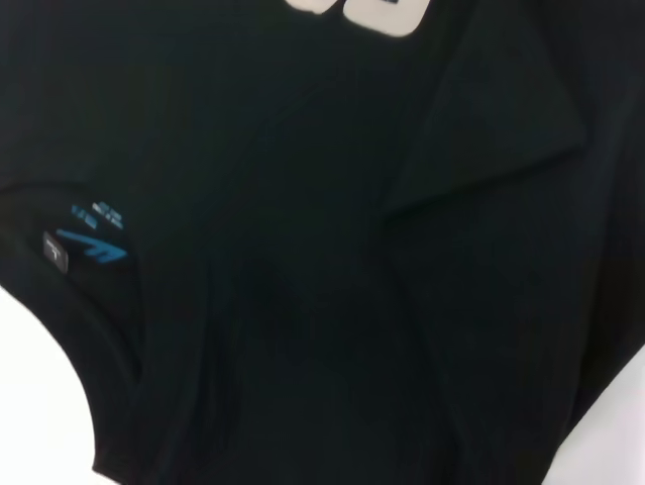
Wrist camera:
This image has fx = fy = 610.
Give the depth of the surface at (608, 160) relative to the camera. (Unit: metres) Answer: ~0.216 metres
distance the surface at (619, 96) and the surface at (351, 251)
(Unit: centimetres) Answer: ~11.2 centimetres
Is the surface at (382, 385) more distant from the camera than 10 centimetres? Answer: Yes
